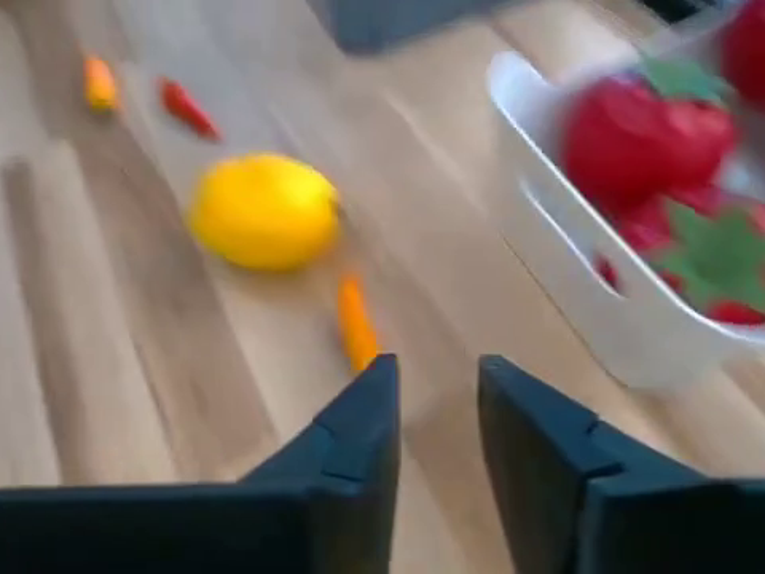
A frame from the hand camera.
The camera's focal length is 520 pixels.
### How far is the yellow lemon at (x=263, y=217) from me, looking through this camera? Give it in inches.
8.9 in

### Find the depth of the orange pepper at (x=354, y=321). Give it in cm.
23.0 cm

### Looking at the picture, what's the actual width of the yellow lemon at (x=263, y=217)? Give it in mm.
64 mm

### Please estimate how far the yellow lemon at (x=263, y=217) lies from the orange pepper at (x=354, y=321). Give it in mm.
60 mm

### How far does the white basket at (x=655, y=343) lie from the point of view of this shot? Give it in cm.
17.6 cm

